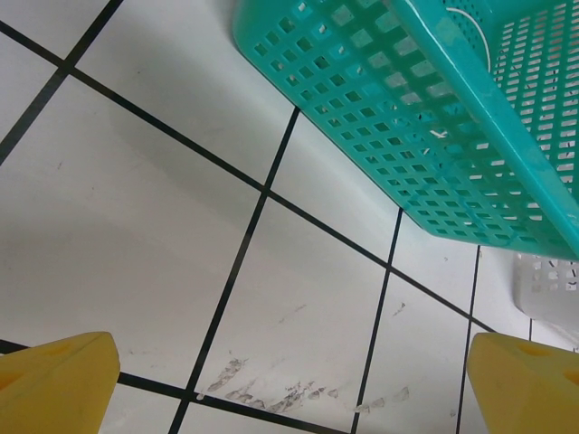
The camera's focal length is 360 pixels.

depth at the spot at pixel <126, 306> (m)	0.14
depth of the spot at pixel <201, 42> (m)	0.18
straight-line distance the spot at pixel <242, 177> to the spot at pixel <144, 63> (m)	0.07
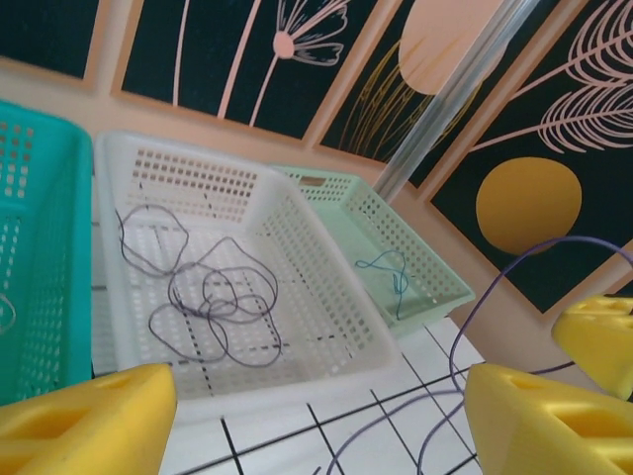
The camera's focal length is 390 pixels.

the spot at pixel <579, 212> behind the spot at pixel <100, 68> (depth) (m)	0.16
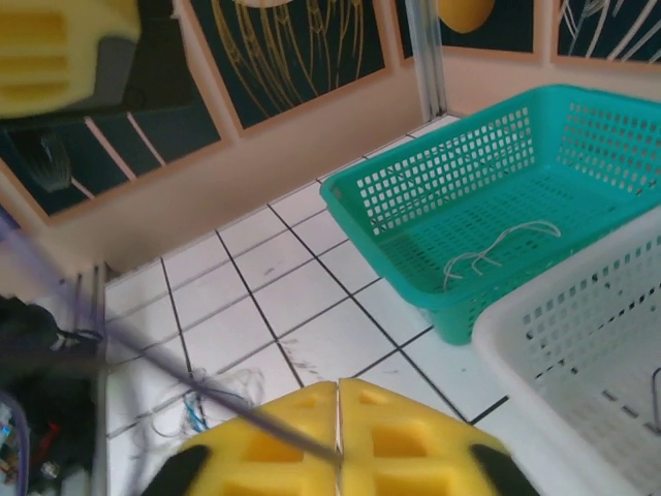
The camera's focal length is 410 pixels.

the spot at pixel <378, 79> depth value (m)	0.80
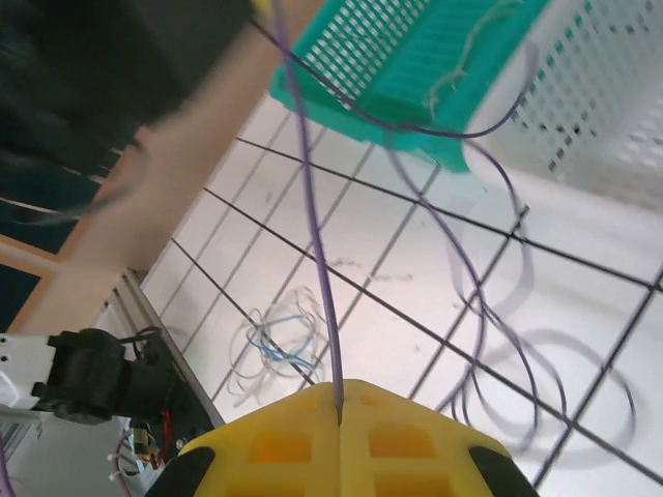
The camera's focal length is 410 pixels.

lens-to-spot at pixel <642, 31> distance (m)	0.29
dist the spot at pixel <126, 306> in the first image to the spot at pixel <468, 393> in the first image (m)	0.25
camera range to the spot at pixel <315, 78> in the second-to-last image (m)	0.75
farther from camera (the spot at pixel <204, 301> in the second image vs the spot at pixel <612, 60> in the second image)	spot at pixel <612, 60> in the second image
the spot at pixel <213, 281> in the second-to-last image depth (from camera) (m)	0.59
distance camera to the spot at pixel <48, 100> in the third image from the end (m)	0.47
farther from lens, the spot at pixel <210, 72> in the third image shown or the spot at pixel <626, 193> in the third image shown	spot at pixel <210, 72> in the third image shown
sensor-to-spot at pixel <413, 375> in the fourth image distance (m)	0.33
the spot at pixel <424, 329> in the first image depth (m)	0.24
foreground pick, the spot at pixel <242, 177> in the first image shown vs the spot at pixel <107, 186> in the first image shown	spot at pixel <107, 186> in the first image shown
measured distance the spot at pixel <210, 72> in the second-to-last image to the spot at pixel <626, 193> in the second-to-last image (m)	0.62
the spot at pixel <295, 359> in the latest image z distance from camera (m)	0.41
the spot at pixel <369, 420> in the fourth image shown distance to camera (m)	0.07
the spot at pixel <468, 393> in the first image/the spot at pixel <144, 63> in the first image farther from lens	spot at pixel <468, 393> in the first image
